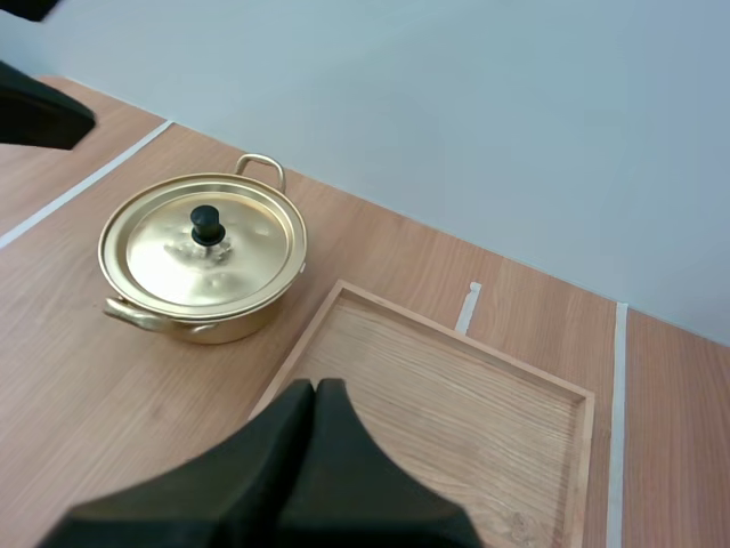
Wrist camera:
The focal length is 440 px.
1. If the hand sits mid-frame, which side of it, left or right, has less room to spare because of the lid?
left
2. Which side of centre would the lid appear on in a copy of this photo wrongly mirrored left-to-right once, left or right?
right
